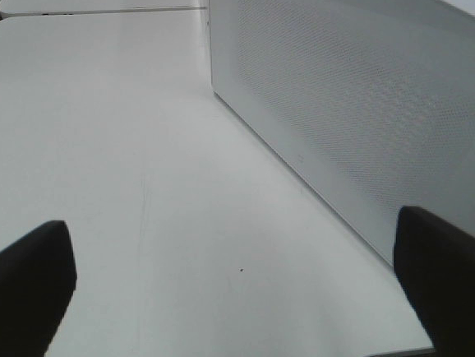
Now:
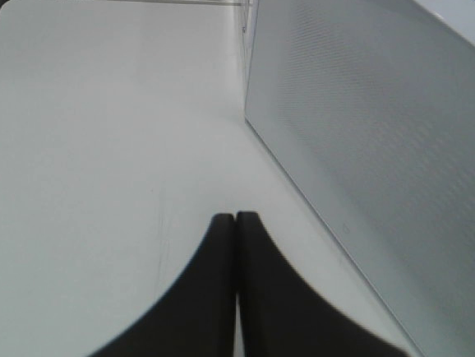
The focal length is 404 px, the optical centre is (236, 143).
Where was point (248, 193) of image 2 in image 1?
[219, 149]
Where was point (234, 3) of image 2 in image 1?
[200, 7]
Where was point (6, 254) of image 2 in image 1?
[7, 212]
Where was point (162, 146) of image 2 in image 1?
[141, 119]
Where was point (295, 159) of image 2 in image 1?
[256, 113]
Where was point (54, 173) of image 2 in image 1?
[47, 148]
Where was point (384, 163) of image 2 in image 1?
[315, 81]
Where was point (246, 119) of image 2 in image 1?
[215, 92]
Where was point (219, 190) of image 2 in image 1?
[193, 149]
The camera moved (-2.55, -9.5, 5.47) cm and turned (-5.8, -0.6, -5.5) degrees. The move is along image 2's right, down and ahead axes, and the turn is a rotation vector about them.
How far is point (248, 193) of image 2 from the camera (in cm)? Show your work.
In image 1: (219, 149)
Lens distortion: small
Without the rotation = (219, 149) rotated by (5.8, 0.6, 5.5) degrees = (225, 107)
Disparity in y = 107 - 193 = -86 px
Pixels from centre = 107 - 143 = -36 px
Depth = (focal length * move down - pixels from centre * move ahead) / disparity = (404 * (-9.5) - (-36) * 5.47) / (-86) = (-3838 - (-196.92)) / (-86) = -3641.08 / (-86) = 42.3 cm
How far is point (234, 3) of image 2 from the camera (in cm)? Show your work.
In image 1: (200, 7)
Lens distortion: small
Without the rotation = (200, 7) rotated by (5.8, 0.6, 5.5) degrees = (219, -43)
Disparity in y = -43 - 3 = -46 px
Pixels from centre = -43 - 143 = -186 px
Depth = (focal length * move down - pixels from centre * move ahead) / disparity = (404 * (-9.5) - (-186) * 5.47) / (-46) = (-3838 - (-1017.42)) / (-46) = -2820.58 / (-46) = 61.3 cm
